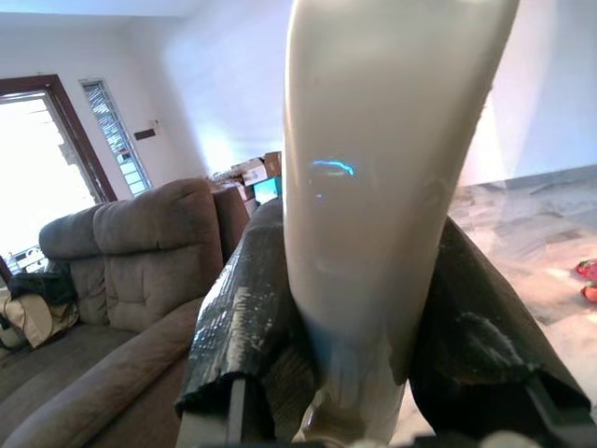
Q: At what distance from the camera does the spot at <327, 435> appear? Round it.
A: 7 cm
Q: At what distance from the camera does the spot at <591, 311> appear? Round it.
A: 131 cm
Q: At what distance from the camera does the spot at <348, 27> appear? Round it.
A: 6 cm
